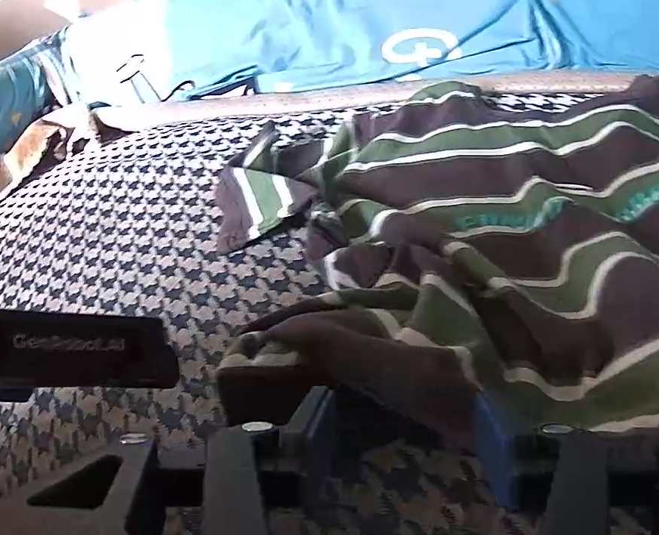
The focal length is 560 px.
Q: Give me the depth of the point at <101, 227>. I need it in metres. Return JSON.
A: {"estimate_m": 0.49}
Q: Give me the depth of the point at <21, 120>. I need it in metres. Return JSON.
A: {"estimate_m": 0.71}
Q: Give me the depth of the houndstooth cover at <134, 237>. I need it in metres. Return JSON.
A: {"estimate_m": 0.46}
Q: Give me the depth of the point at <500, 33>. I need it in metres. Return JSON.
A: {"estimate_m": 0.49}
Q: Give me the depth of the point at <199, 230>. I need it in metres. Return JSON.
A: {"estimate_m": 0.43}
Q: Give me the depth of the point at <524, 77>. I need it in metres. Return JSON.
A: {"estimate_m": 0.47}
